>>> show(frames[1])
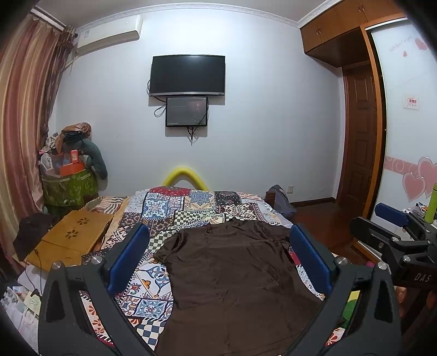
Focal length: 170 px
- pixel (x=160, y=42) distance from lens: 4.2 feet.
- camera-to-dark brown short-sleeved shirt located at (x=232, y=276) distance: 1.2 feet.
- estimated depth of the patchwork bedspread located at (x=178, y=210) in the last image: 2.5 feet.
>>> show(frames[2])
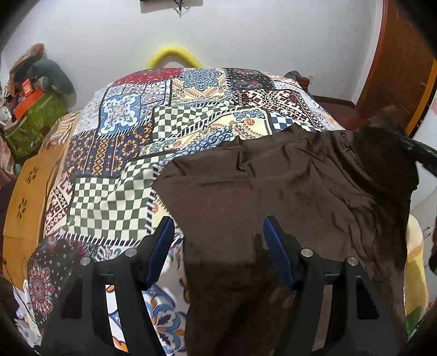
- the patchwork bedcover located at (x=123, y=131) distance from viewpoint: 1.2 feet.
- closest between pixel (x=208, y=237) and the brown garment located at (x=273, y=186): Pixel (x=208, y=237).
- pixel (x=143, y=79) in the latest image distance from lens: 1.4 feet.
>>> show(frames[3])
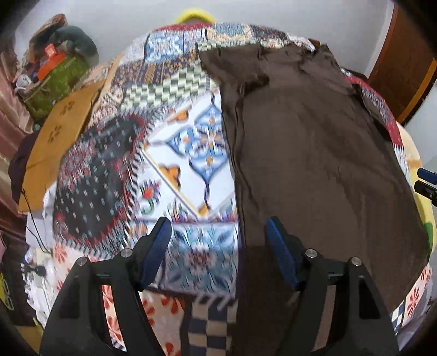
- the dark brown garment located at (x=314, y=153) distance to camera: 0.5 feet.
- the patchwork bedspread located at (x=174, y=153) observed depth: 0.7 feet.
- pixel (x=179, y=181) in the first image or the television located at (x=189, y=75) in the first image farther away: Pixel (x=179, y=181) in the first image.
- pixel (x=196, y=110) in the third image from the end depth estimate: 4.8 feet.
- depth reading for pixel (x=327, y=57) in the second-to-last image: 3.5 feet.
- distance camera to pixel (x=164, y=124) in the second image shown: 1.1 feet.
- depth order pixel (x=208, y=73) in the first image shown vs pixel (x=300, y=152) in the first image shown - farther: Pixel (x=300, y=152) in the first image shown.
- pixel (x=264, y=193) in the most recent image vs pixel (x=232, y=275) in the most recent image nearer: Pixel (x=232, y=275) in the most recent image.
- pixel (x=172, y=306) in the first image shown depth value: 0.9 feet.
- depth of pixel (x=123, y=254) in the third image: 0.2 feet.
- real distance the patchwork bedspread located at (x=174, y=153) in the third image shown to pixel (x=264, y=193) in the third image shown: 0.4 feet.
